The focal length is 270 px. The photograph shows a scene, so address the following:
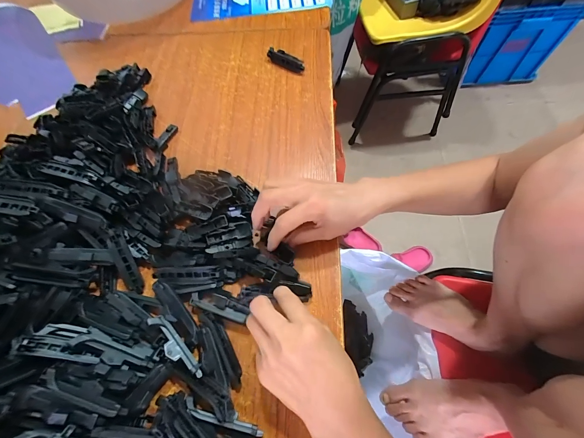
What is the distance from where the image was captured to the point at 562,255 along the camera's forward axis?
0.198 metres

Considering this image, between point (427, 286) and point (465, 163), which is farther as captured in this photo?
point (427, 286)

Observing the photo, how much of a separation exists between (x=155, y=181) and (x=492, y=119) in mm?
1339

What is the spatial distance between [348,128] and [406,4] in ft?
1.425

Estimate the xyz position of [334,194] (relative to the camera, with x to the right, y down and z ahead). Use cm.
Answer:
(4.3, -2.6, 27.5)

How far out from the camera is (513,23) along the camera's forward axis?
3.300 feet

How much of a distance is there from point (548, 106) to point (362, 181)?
1.416 meters

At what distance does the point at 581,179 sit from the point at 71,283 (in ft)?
1.443

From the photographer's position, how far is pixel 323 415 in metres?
0.201

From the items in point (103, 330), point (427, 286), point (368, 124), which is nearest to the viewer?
point (103, 330)

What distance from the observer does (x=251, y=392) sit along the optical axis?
25.9 cm

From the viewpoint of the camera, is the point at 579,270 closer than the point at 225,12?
Yes

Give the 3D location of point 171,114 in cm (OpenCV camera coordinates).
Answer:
(-18.7, -16.3, 41.8)

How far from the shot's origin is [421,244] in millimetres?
881

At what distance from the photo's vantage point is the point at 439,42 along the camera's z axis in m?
0.779

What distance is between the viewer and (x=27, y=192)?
0.290 metres

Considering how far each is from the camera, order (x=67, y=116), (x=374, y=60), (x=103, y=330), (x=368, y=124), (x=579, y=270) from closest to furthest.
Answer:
(x=579, y=270) → (x=103, y=330) → (x=67, y=116) → (x=374, y=60) → (x=368, y=124)

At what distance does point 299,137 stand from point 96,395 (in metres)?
0.358

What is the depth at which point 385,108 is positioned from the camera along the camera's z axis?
1.133 meters

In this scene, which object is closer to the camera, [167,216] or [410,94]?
[167,216]

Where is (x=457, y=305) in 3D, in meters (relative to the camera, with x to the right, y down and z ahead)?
(0.266, 0.139, 0.432)

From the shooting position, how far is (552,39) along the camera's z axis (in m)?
1.088

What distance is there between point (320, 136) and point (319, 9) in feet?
0.987
